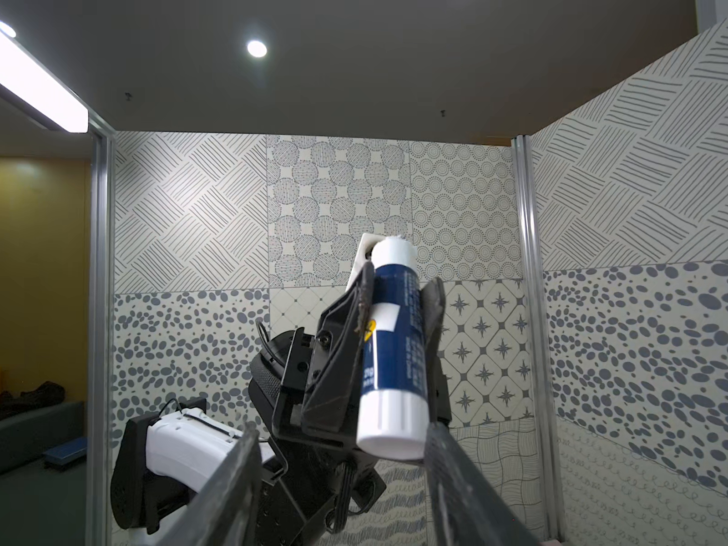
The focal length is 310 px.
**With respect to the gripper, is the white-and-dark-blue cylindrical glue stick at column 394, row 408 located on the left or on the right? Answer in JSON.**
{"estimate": "right"}

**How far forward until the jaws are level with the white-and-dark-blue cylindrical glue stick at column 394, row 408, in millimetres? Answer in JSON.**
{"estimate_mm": 10}

